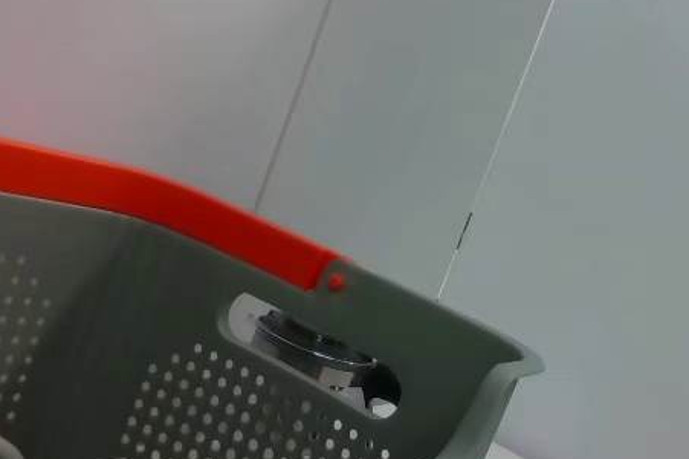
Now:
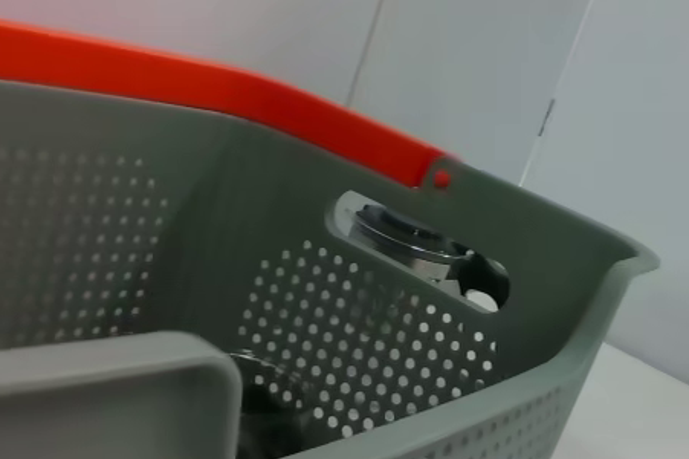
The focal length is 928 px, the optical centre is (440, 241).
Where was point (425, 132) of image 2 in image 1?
[338, 239]
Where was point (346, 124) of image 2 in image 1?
[242, 226]
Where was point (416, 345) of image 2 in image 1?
[306, 453]
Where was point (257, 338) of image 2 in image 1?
[141, 447]
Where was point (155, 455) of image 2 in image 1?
out of view
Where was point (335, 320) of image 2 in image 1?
[223, 427]
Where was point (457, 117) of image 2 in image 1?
[372, 225]
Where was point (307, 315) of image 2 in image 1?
[195, 423]
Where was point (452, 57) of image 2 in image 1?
[367, 166]
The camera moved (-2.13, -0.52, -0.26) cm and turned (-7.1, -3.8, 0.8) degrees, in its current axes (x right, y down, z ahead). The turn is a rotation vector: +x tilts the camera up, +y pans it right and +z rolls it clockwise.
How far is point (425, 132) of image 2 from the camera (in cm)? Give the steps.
Same point in image 1: (338, 239)
Lens distortion: small
Corrected for the turn = (338, 239) rotated by (7.1, 3.8, -0.8) degrees = (399, 125)
Disparity in x = 399 - 425 = -26 px
Pixels from centre = 399 - 440 = -41 px
Depth = (focal length · move right - pixels from centre · move ahead) / disparity = (928 · (-2.13) - (-41) · (-0.26)) / (-26) = (-1976.64 - 10.66) / (-26) = -1987.3 / (-26) = 76.4 cm
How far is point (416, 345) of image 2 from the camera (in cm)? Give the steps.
Same point in image 1: (306, 453)
Lens distortion: small
Corrected for the turn = (306, 453) rotated by (7.1, 3.8, -0.8) degrees = (373, 335)
Disparity in x = 373 - 416 = -43 px
Pixels from centre = 373 - 440 = -67 px
Depth = (focal length · move right - pixels from centre · move ahead) / disparity = (928 · (-2.13) - (-67) · (-0.26)) / (-43) = (-1976.64 - 17.42) / (-43) = -1994.06 / (-43) = 46.4 cm
